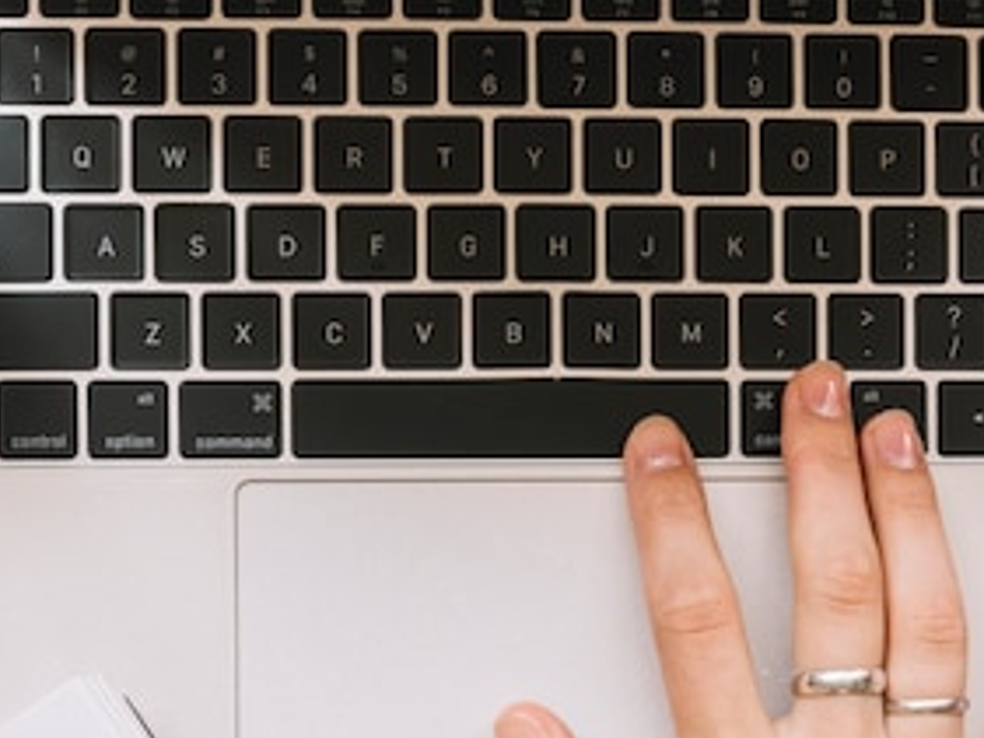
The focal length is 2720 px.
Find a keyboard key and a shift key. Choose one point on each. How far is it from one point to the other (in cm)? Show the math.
Keyboard key: at (499, 417), depth ≈ 58.8 cm
Shift key: at (1, 330), depth ≈ 58.1 cm
Gap across the image ≈ 10.8 cm
Depth gap = 58.8 − 58.1 = 0.7 cm
Straight-line distance = √(gap across the image² + depth gap²) = √(10.8² + 0.7²) = 10.8 cm
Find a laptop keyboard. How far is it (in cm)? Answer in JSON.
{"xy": [541, 222], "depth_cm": 58.7}
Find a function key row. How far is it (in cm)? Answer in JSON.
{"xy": [534, 5], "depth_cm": 58.8}
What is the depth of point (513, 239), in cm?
58.6
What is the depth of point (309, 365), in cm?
58.5
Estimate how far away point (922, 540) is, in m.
0.588
